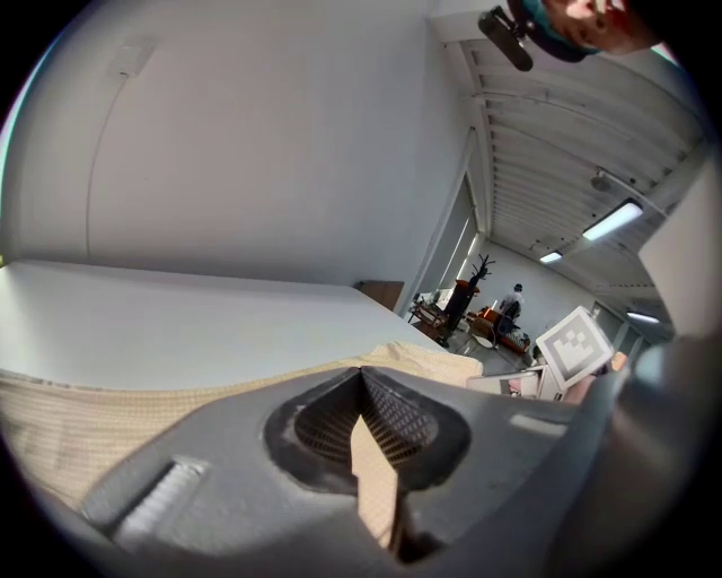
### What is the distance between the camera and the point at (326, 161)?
52.0 cm.

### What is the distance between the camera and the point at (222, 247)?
41.8 cm.

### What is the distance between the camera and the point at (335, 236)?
70.9 cm.

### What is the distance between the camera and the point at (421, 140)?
78.3 cm.

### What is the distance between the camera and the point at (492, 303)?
412.7 cm.

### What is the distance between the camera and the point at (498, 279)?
398.1 cm.

